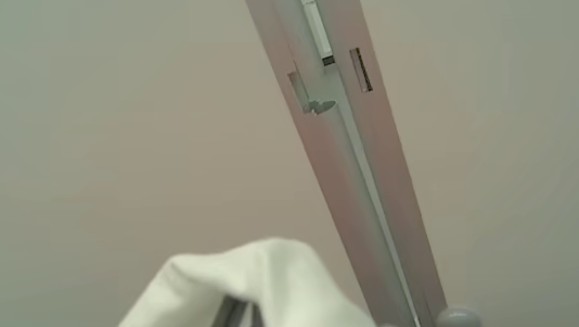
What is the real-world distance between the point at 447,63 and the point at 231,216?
0.227 m

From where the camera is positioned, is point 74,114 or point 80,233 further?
point 80,233

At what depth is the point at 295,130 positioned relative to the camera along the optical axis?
0.451 m

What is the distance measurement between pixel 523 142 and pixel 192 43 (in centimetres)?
26.8

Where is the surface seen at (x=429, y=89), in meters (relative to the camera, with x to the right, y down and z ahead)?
(0.105, -0.055, 0.420)

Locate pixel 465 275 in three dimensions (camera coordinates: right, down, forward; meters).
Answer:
(0.156, 0.100, 0.476)

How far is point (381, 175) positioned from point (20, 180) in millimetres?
363

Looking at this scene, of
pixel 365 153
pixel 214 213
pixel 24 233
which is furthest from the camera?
pixel 24 233

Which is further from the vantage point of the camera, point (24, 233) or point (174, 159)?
point (24, 233)

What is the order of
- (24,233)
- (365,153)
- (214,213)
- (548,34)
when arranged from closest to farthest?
1. (548,34)
2. (365,153)
3. (214,213)
4. (24,233)

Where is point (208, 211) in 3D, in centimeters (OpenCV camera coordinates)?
(-7.6, 4.5, 49.9)

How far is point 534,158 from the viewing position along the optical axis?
1.382 feet

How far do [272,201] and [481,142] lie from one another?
0.588 feet

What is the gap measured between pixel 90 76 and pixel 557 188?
0.396m

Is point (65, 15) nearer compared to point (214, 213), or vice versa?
point (65, 15)

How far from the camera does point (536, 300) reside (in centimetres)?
47.0

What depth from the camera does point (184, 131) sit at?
1.552 feet

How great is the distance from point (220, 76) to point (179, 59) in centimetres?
3.7

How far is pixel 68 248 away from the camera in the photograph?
0.560m

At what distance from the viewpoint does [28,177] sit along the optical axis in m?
0.533

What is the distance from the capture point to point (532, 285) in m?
0.464

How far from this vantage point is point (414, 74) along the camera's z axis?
418mm

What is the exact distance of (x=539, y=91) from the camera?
402 millimetres
